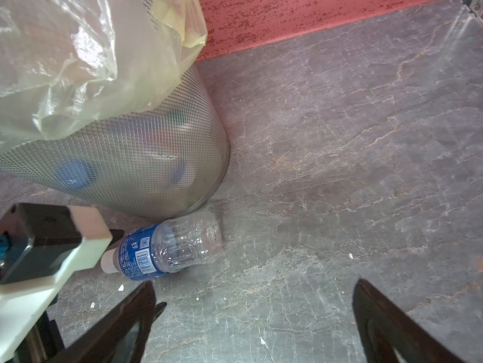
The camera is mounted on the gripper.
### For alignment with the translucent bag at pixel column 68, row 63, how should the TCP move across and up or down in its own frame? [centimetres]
Left: 9.3 centimetres and up: 8.9 centimetres.

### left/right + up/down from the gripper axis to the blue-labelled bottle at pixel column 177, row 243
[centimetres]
Left: 8.7 centimetres and down: 9.2 centimetres.

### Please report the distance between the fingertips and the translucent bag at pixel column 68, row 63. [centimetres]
14.2 centimetres.

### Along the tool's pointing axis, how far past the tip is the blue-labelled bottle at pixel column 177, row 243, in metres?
0.125 metres.

